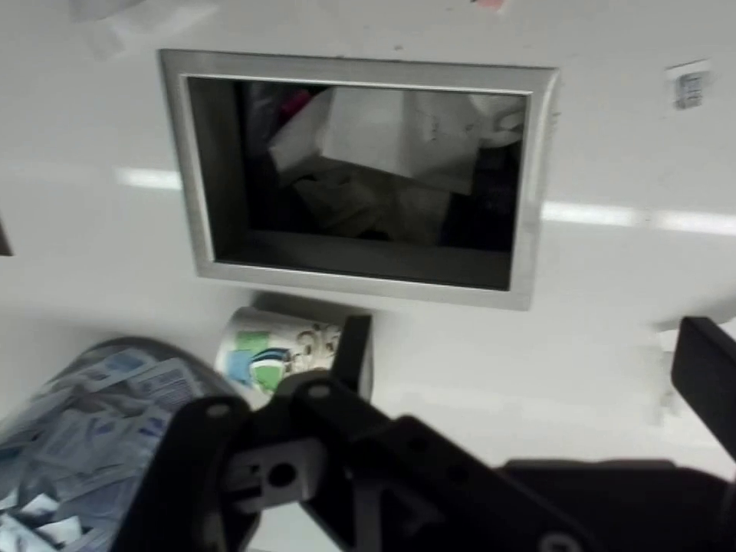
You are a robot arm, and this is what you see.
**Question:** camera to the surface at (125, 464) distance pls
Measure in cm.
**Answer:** 44.6 cm.

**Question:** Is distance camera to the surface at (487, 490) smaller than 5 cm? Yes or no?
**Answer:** No

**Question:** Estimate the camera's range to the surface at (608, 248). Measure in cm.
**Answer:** It's 41.7 cm away.

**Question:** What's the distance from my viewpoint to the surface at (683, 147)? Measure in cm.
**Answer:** 37.3 cm from the camera.

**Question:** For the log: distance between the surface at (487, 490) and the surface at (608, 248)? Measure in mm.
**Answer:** It's about 380 mm.

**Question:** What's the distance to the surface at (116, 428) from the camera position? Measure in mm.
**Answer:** 466 mm or so.

